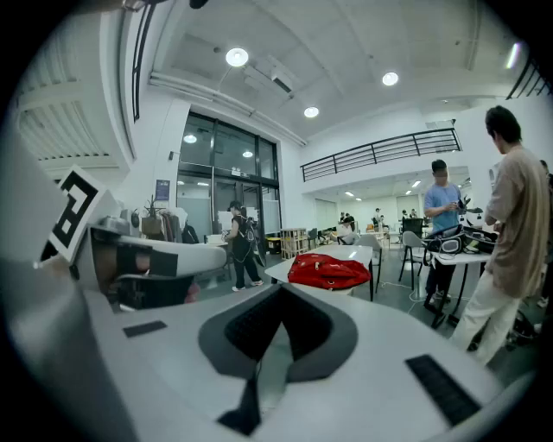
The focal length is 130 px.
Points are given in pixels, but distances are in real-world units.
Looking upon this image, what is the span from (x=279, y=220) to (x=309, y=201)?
1.907 meters

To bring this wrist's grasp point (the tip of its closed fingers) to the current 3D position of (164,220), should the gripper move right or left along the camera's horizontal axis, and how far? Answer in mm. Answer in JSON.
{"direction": "left", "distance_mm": 2173}

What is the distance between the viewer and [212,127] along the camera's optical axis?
3227mm

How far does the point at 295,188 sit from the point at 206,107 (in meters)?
4.205

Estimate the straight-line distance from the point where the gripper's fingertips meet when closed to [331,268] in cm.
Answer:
67.4

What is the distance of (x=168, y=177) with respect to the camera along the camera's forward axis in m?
2.213

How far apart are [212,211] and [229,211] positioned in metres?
0.480

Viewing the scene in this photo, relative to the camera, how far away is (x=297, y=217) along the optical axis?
205.98 inches

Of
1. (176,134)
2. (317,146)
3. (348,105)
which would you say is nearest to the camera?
(176,134)

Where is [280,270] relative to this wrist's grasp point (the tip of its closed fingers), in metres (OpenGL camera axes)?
(-0.002, -0.313, -0.808)

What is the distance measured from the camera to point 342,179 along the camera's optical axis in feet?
14.572

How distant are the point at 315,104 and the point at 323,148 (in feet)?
5.747

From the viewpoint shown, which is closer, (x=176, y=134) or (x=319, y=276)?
(x=319, y=276)

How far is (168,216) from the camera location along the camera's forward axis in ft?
6.713

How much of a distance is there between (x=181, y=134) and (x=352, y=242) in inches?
196.31

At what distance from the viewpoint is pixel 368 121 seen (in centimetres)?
351.1

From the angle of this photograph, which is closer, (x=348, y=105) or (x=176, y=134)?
(x=176, y=134)

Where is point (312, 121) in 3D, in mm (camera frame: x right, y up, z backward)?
(1207, 3911, -4349)

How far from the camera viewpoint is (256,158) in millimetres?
4323

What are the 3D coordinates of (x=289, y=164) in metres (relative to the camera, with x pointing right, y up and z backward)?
(0.301, 2.286, -5.072)

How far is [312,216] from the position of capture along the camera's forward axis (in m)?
5.972

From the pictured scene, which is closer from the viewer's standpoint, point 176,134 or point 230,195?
point 176,134

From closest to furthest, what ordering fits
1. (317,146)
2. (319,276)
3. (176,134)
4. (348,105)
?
(319,276) → (176,134) → (348,105) → (317,146)

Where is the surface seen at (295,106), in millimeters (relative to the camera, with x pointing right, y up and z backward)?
(465, 3968, -3682)

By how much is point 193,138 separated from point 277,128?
299.0 centimetres

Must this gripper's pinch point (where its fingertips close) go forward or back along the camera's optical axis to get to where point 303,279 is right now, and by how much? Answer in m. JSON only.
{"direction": "forward", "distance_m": 0.551}

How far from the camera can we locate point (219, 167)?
3.388 m
